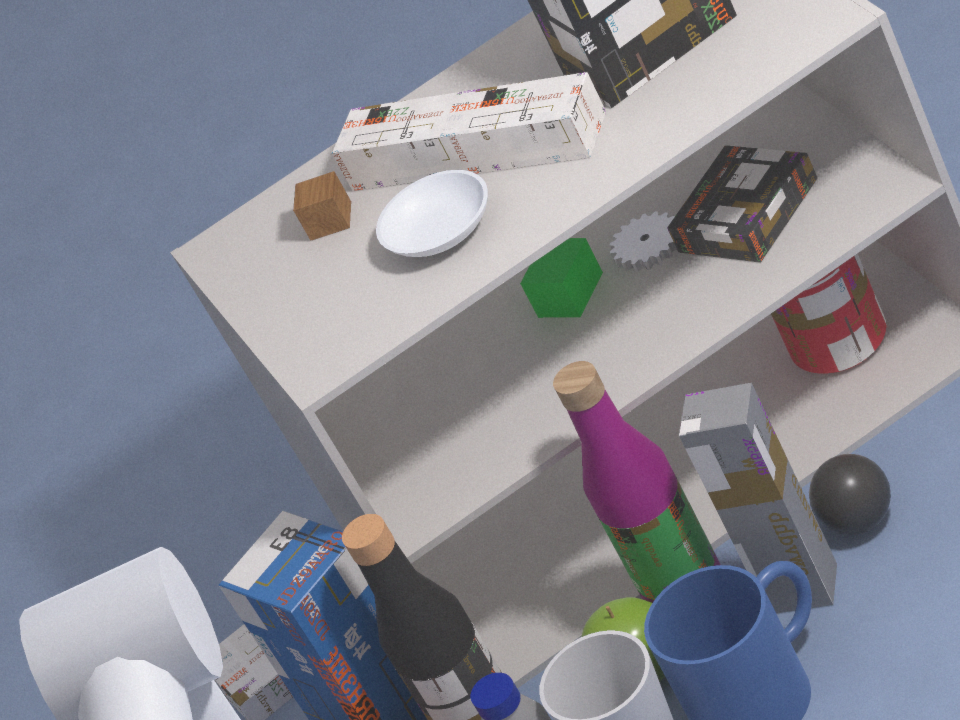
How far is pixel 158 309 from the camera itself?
2.578 meters

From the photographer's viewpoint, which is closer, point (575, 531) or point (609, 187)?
point (609, 187)

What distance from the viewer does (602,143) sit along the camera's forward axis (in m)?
1.951

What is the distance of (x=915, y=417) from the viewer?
2100 millimetres

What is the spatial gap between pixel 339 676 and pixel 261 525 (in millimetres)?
368

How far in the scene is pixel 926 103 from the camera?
2.357 metres

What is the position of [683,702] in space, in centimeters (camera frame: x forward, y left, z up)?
(192.5, -13.5, -22.7)

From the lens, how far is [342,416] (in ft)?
6.896

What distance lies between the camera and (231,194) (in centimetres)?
266.5

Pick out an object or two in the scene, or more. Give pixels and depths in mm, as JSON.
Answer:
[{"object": "gear", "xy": [643, 242], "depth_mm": 2096}, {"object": "block", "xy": [562, 280], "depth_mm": 2057}]

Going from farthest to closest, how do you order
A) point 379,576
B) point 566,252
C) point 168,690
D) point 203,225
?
point 203,225
point 566,252
point 379,576
point 168,690

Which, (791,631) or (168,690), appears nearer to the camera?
(168,690)

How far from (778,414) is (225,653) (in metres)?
0.448

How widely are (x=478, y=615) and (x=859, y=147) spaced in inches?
17.19

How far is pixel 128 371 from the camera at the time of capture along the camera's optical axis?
2528mm

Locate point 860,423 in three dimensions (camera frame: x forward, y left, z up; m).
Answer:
(2.108, -0.276, -0.046)

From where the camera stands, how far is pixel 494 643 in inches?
82.46

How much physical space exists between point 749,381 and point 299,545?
0.414 m
